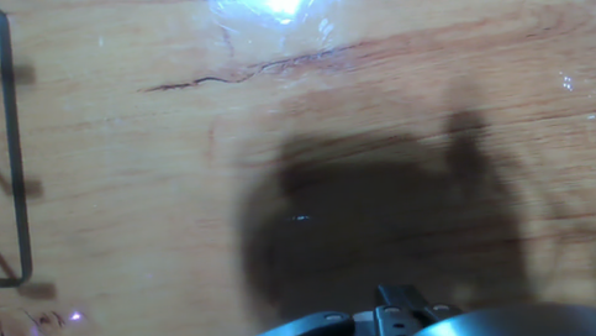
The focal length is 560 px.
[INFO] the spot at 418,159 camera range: 420 millimetres
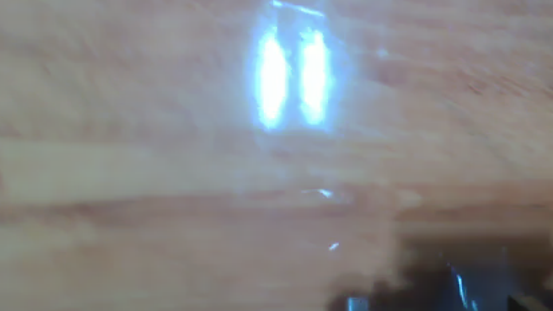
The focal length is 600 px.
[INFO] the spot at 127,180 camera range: 410 millimetres
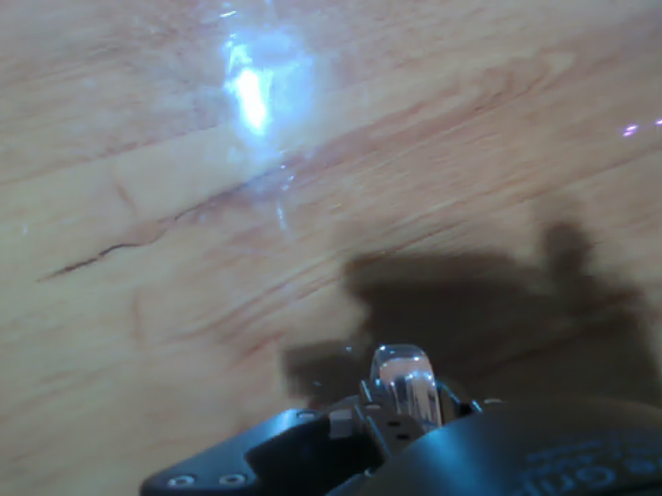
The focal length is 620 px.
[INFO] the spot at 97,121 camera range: 362 millimetres
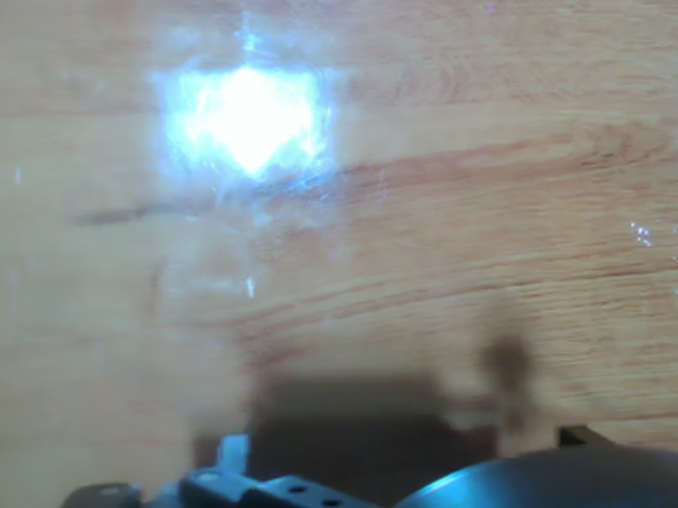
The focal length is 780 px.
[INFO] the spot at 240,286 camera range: 421 millimetres
